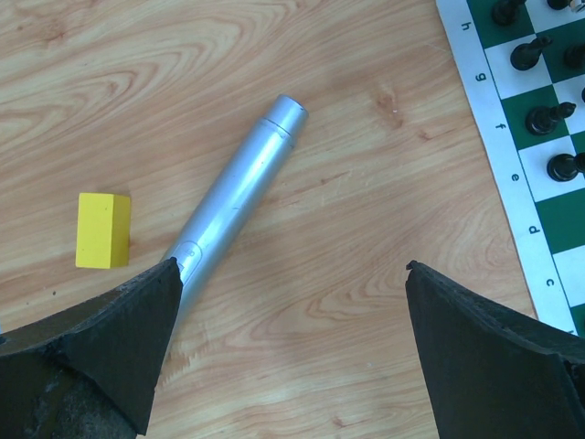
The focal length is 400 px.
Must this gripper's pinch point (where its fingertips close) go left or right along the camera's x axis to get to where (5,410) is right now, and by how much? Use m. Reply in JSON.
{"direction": "left", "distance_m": 0.043}

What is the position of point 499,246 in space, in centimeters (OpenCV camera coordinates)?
(14.1, 1.8, 26.7)

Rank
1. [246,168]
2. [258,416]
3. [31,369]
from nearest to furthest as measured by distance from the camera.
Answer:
[31,369], [246,168], [258,416]

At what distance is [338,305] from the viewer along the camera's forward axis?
0.273 metres

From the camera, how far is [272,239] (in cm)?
27.8

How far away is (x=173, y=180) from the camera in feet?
0.937

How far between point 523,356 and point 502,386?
1.1 centimetres

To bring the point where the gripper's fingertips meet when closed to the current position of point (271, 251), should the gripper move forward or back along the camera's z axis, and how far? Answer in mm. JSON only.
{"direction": "forward", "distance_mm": 129}

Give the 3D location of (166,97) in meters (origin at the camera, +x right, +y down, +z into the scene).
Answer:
(-0.091, -0.089, 0.288)

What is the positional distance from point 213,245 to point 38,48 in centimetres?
20.7

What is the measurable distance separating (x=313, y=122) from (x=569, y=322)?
0.220m

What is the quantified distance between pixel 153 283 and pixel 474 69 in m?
0.258

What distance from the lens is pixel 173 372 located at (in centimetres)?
28.1

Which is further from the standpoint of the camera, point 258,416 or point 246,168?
point 258,416

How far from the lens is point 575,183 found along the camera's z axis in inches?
10.35

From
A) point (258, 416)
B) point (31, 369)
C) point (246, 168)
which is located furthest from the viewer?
point (258, 416)

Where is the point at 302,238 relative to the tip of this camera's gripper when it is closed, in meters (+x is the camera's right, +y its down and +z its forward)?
(0.006, -0.006, 0.128)

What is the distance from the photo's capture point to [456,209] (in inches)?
10.62

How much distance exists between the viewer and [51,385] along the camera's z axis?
0.229 feet

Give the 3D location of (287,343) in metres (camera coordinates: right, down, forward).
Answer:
(-0.004, 0.087, 0.275)

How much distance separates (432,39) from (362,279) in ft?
0.572

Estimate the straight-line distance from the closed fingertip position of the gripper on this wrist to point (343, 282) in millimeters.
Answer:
132

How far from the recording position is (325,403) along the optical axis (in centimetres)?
27.2

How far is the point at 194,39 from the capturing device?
28.8cm

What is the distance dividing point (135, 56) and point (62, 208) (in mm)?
124

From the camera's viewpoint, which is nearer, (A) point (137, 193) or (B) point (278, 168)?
(B) point (278, 168)
